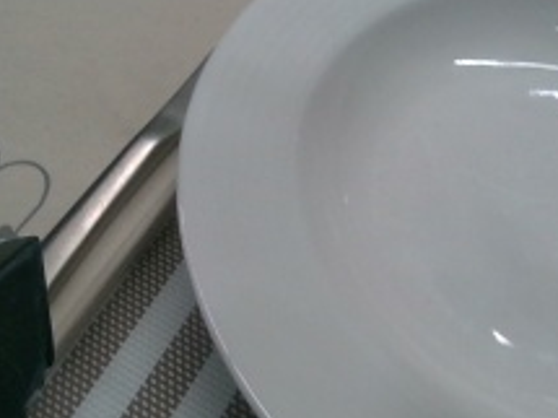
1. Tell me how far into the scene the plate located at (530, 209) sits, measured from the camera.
16.8 centimetres
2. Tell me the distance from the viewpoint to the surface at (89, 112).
19.4 centimetres
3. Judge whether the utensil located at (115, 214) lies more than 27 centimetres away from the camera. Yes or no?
no
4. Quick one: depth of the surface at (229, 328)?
12.3 centimetres
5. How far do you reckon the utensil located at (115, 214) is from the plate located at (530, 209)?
12.5 centimetres
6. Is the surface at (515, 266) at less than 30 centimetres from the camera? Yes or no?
yes
